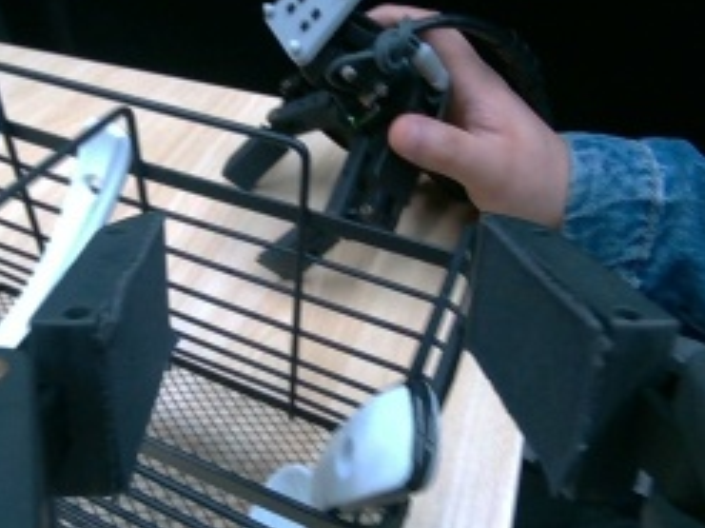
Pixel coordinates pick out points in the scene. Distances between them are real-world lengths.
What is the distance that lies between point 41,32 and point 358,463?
155.4 cm

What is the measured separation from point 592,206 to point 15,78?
43.8cm

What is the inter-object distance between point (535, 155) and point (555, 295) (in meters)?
0.247

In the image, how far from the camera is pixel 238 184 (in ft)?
1.255

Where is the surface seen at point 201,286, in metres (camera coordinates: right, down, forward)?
(-0.084, 0.013, 0.335)

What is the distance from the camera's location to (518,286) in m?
0.095

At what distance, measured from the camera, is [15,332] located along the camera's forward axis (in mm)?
179

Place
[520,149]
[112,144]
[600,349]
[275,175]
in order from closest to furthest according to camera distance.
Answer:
1. [600,349]
2. [112,144]
3. [520,149]
4. [275,175]

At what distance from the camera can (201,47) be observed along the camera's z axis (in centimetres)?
115.9

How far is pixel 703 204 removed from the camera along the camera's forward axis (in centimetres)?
32.4

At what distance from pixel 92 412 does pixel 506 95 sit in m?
0.287

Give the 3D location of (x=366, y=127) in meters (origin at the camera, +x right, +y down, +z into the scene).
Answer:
(0.006, -0.068, 0.308)

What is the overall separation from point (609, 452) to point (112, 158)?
153 millimetres

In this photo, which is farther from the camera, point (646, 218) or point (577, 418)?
point (646, 218)

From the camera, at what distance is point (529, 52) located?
317mm

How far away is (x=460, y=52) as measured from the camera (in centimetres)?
31.4

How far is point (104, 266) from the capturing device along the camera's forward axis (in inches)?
3.28

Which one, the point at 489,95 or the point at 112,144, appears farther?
the point at 489,95

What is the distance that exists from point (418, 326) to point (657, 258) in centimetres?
12.3

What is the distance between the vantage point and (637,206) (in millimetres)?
324

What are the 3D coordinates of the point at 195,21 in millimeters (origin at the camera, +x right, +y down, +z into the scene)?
(-295, -455, 1125)

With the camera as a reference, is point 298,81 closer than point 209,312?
No

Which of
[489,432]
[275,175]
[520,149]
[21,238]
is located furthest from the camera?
[275,175]
